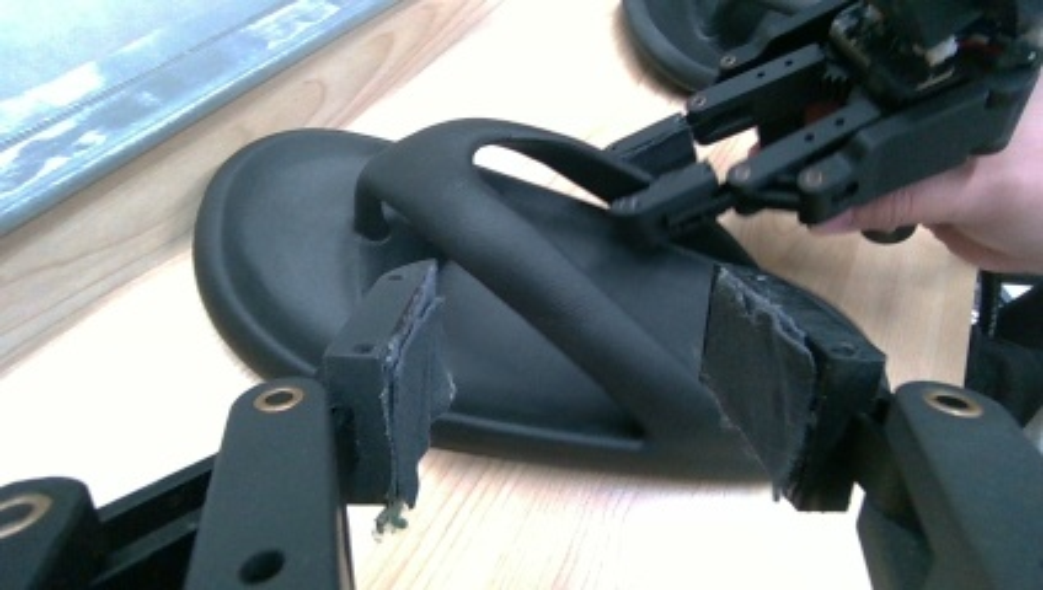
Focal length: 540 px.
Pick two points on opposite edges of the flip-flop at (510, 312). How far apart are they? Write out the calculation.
Real size ≈ 11.6 cm
Endpoints: (490, 454), (537, 130)
Size in pixels = √((537 − 490)² + (454 − 130)²) = 327 px
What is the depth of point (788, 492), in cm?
8.1
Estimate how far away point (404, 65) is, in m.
0.261
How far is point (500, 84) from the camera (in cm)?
27.5
